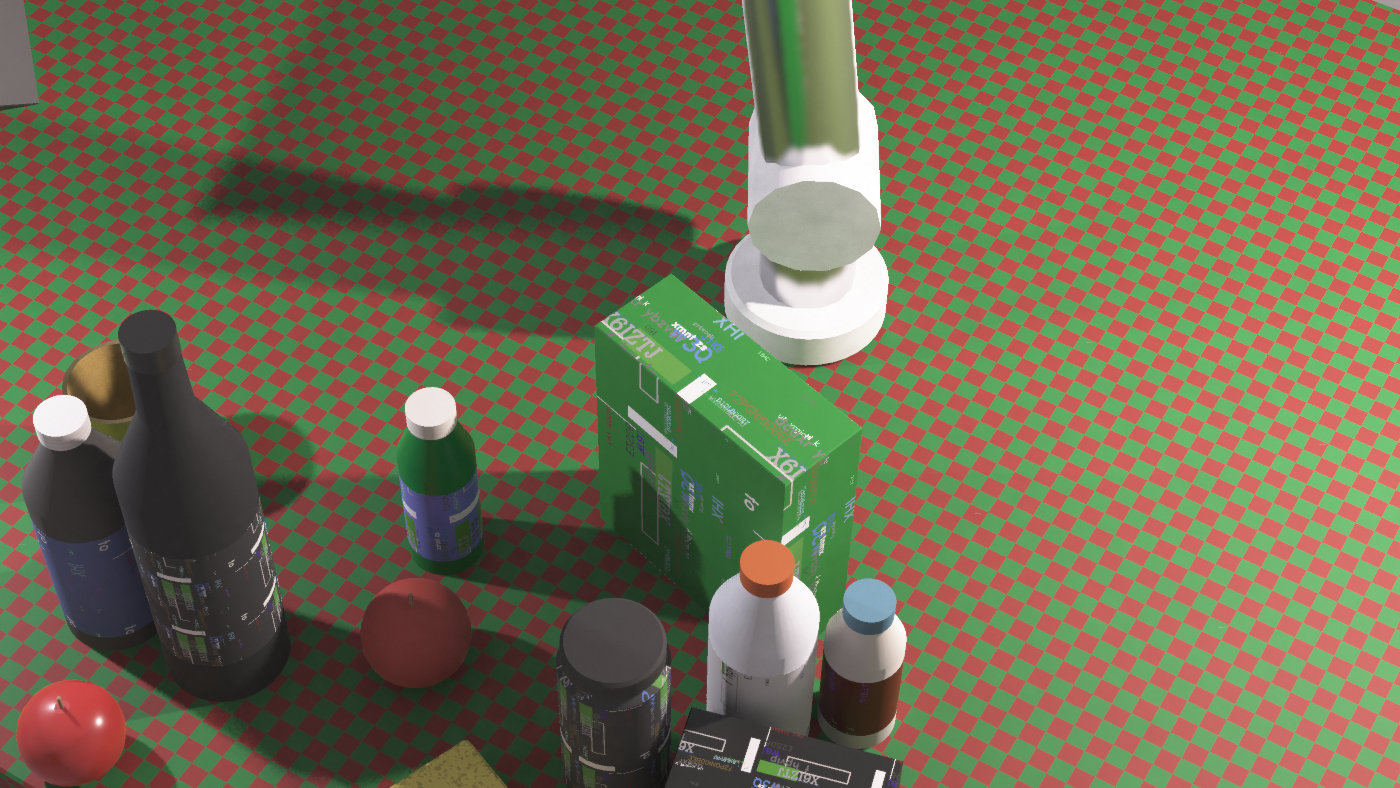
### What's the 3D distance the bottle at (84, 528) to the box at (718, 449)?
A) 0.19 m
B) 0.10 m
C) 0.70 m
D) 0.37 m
D

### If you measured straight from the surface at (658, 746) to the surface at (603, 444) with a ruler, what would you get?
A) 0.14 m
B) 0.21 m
B

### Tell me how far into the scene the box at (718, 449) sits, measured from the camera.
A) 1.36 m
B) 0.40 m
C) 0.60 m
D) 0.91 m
A

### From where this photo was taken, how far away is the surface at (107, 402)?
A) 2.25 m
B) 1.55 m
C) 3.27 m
B

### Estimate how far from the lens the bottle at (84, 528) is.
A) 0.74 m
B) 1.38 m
B

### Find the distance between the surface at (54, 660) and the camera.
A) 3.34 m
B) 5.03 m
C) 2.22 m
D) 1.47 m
D

